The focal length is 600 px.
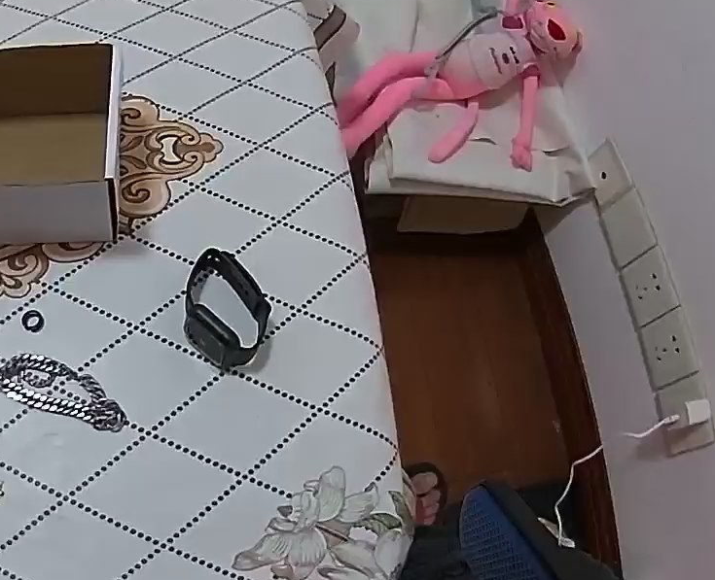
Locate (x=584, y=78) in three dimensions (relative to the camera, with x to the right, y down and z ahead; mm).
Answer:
(358, -314, 830)

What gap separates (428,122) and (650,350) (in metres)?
0.45

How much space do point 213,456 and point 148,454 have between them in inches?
1.51

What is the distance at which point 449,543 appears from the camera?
373mm

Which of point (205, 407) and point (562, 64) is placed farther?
point (562, 64)

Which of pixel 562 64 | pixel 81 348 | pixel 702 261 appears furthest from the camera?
pixel 562 64

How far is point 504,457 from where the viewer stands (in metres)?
0.89

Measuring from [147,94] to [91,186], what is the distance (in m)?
0.15

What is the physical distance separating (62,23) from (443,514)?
0.77 metres

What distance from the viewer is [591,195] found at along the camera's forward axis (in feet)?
2.80

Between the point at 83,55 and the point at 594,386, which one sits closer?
the point at 83,55

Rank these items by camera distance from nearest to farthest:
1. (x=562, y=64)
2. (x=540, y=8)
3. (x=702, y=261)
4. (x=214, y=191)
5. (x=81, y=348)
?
1. (x=81, y=348)
2. (x=214, y=191)
3. (x=702, y=261)
4. (x=540, y=8)
5. (x=562, y=64)

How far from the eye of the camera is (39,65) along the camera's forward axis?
34.9 cm

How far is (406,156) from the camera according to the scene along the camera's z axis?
2.624 ft

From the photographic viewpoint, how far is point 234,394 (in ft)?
1.16

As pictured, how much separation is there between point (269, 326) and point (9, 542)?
20.9cm

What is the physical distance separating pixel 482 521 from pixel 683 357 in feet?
2.37

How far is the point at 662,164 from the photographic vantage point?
0.72 meters

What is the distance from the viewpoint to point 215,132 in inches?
16.98

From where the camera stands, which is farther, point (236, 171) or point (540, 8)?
point (540, 8)

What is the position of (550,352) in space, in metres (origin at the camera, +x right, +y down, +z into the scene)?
(0.326, 0.099, 0.967)

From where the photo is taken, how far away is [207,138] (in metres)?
0.43

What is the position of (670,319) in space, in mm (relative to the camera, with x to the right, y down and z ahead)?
(424, 34, 723)
